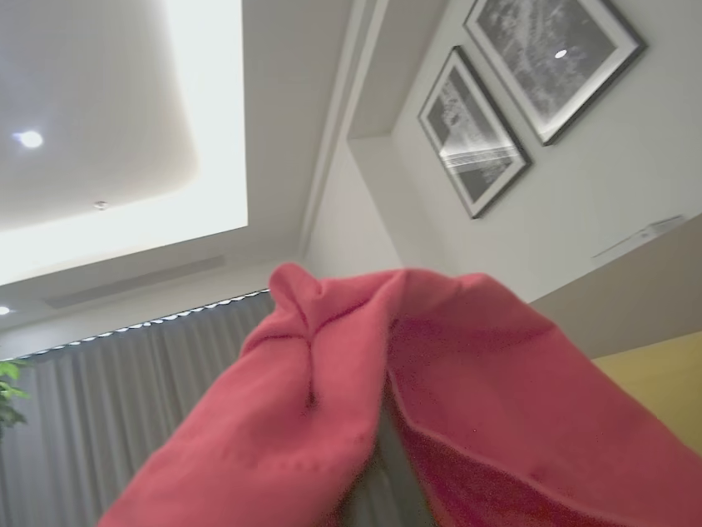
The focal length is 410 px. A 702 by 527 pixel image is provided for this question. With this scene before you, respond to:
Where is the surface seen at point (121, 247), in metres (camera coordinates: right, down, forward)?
(-1.762, -0.125, 2.971)

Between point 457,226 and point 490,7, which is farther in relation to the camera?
point 457,226

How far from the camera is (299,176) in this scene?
9.803ft

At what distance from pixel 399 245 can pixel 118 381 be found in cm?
278.0

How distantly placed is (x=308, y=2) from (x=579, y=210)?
4.790 feet

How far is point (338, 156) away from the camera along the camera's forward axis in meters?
2.584

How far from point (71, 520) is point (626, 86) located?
4.176 m

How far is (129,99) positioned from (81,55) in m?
0.302

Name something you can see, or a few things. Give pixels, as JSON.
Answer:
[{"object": "garment", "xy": [443, 398]}]

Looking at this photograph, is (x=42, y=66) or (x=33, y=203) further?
(x=33, y=203)

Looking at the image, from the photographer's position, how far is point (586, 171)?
4.676 ft

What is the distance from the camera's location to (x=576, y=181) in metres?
1.467

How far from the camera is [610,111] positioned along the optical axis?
4.277ft

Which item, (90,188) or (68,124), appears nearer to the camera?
(68,124)

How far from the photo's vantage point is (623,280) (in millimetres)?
1077

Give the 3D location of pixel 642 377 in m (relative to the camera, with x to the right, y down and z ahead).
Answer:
(0.532, 0.209, 0.770)

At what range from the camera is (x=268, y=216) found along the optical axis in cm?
328.9

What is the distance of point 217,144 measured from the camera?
8.043 ft
